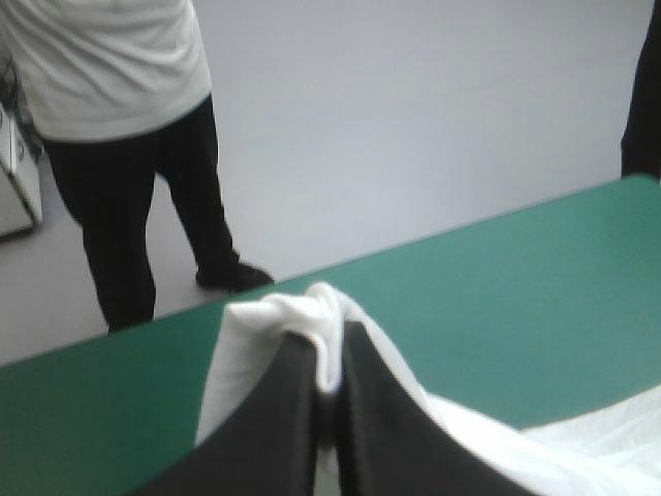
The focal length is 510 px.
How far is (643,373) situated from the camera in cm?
65.4

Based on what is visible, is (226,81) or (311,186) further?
(226,81)

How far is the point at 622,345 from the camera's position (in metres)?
0.68

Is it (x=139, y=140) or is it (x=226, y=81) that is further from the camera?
(x=226, y=81)

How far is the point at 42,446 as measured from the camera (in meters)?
0.61

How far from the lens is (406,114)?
6.867 ft

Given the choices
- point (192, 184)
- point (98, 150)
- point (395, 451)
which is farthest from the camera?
point (192, 184)

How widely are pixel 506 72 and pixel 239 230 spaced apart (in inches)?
56.78

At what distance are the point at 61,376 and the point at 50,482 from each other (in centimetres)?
13.8

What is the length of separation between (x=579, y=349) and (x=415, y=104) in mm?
1600

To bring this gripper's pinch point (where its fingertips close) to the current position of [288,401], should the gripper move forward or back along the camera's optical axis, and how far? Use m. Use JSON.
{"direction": "back", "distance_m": 0.038}

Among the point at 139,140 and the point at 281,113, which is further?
the point at 281,113

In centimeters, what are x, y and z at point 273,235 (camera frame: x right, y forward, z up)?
(-17.2, 164.5, -4.1)

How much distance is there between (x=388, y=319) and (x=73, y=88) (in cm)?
61.1

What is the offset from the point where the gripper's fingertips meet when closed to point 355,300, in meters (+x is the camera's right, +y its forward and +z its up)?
(0.042, 0.636, -0.084)

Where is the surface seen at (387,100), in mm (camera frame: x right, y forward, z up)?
(261, 2178, 519)

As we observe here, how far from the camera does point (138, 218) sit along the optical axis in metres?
1.08

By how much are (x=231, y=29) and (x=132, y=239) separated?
195.2 centimetres

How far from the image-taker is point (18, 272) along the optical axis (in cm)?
168.9

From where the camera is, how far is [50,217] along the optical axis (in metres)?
1.87

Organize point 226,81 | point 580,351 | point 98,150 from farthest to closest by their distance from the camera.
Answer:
point 226,81 > point 98,150 > point 580,351

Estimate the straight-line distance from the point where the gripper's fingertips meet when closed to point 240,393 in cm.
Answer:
3.6

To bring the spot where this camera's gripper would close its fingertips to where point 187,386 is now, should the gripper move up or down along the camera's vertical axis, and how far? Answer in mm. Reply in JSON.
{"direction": "down", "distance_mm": 182}

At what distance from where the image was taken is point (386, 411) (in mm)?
79

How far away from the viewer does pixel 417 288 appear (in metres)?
0.77

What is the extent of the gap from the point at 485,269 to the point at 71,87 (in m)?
0.71

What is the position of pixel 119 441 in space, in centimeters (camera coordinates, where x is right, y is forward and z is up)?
(-24.8, 61.8, -26.3)
